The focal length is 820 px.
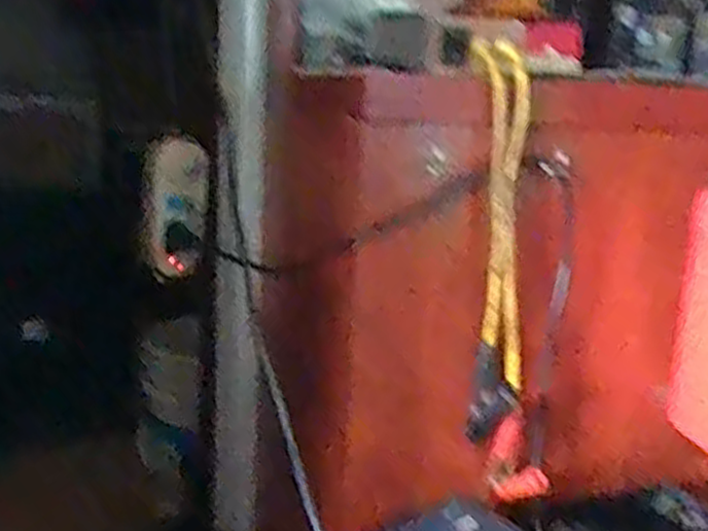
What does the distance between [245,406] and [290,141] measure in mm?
294

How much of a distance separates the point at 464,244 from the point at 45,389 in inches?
22.73

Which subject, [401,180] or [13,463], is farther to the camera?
[13,463]

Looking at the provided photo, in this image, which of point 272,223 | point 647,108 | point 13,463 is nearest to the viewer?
point 647,108

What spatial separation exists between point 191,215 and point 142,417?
392mm

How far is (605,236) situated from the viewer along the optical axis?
718 mm

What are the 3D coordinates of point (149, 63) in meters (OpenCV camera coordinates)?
(-0.217, -0.215, 0.857)

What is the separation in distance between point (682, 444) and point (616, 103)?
319 millimetres

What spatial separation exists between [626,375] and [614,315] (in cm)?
5.8

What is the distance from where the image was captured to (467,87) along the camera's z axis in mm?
650

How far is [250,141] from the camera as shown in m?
0.80

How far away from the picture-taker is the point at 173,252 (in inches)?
31.31

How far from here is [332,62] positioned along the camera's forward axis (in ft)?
2.50

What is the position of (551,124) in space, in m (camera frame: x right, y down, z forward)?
(0.157, -0.113, 0.661)

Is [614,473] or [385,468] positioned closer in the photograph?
[385,468]

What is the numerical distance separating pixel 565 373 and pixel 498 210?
0.18 meters

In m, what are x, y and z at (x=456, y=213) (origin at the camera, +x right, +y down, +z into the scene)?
(0.081, -0.041, 0.649)

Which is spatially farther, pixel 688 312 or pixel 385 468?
pixel 688 312

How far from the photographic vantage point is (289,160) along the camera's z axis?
775 mm

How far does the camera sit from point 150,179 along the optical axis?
80.0 centimetres

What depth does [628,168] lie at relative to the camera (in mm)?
705

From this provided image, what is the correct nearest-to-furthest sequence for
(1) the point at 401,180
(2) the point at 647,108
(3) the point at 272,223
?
1. (1) the point at 401,180
2. (2) the point at 647,108
3. (3) the point at 272,223

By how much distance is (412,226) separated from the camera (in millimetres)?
638
